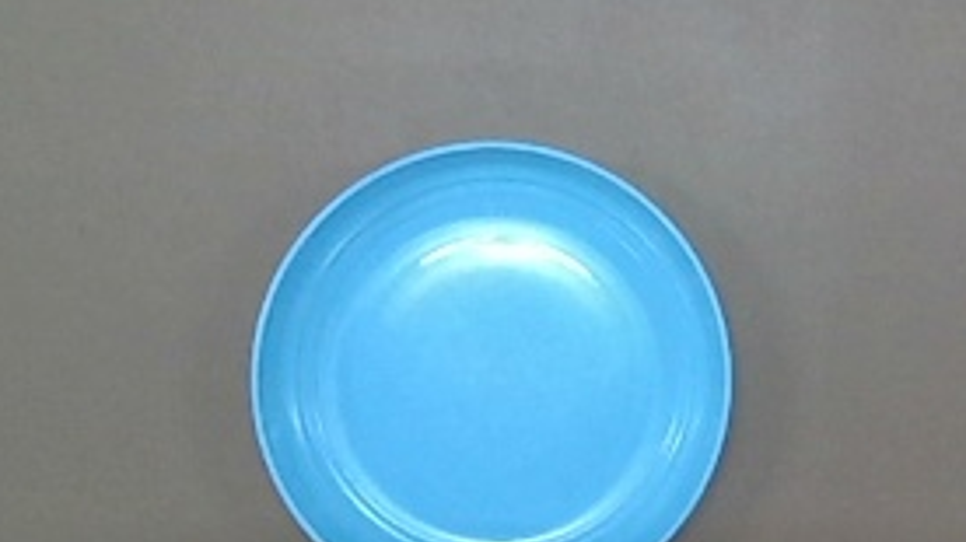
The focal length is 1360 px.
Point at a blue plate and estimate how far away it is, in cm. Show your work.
Position in the image: (495, 358)
Opposite edges: (253, 381), (729, 381)
Apparent size = 729 − 253 = 476 px
Real size ≈ 19.7 cm
Depth = focal length × real size / apparent size = 1360 × 19.7 / 476 = 56.3 cm
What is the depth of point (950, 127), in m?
0.590
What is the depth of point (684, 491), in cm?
57.0
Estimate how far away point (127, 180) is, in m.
0.575
